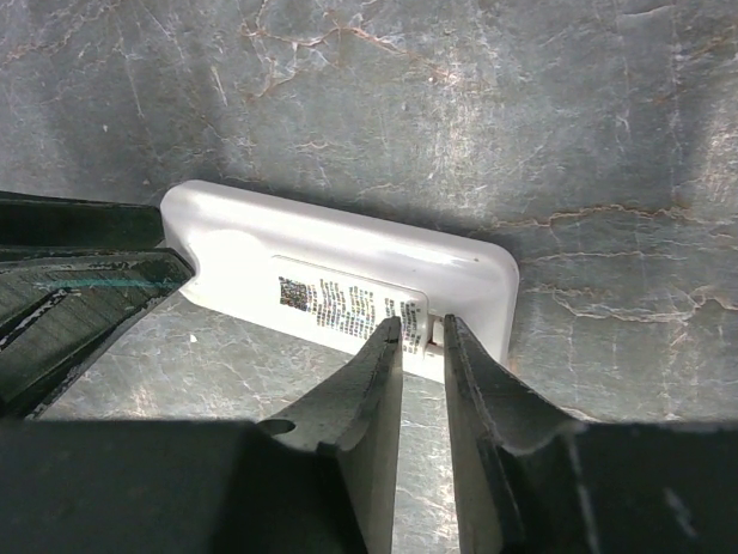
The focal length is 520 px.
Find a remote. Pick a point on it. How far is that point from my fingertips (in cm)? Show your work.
Where the fingertips would meet: at (423, 328), depth: about 14.9 cm
Remote: at (342, 261), depth: about 16.2 cm
Forward = object depth - fingertip depth = 16.2 - 14.9 = 1.3 cm
Right of the fingertips: about -2.5 cm
Down from the fingertips: about -1.9 cm
Straight-line distance = sqrt(forward^2 + right^2 + down^2) = sqrt(1.3^2 + (-2.5)^2 + (-1.9)^2) = 3.4 cm
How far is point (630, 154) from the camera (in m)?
0.135
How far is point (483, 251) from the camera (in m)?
0.151
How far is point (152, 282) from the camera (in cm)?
17.6
